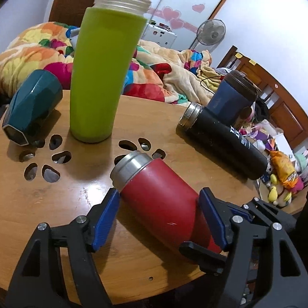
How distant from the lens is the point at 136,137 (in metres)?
0.225

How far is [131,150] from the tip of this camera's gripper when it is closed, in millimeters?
106

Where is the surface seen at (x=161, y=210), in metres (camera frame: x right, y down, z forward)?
(0.006, 0.044, 0.109)

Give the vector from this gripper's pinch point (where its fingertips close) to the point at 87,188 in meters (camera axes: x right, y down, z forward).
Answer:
(-0.081, 0.005, 0.019)

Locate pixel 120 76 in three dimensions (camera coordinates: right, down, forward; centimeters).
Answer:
(-3.5, -7.8, 13.0)

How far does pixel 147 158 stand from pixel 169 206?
45 millimetres

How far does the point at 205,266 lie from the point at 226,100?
0.275 m

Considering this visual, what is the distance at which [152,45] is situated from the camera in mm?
865

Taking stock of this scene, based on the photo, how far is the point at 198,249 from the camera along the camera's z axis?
88 millimetres

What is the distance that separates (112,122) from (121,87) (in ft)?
0.172

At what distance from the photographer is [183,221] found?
0.106m

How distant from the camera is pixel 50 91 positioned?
5.63 inches

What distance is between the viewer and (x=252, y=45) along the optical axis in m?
0.952

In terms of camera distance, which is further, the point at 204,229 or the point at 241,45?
the point at 241,45

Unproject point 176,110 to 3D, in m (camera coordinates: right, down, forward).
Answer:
(0.053, -0.102, 0.326)

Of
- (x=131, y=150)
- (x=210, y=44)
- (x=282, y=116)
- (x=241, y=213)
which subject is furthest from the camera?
(x=210, y=44)

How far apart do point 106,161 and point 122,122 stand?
81mm

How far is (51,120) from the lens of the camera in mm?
180

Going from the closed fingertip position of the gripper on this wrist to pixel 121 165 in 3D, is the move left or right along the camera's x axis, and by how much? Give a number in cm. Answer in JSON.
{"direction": "left", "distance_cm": 3.3}

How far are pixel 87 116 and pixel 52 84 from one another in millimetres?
77

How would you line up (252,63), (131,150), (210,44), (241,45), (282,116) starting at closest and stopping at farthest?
(131,150)
(282,116)
(252,63)
(241,45)
(210,44)

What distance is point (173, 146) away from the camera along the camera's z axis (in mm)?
245

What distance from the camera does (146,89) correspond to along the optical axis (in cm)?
46.9

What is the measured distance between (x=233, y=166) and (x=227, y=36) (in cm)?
194.7

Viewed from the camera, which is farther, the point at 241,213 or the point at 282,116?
the point at 282,116

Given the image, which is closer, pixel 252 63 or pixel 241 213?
pixel 241 213

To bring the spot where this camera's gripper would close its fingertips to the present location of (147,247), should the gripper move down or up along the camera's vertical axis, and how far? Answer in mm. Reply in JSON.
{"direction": "down", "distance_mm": 67}
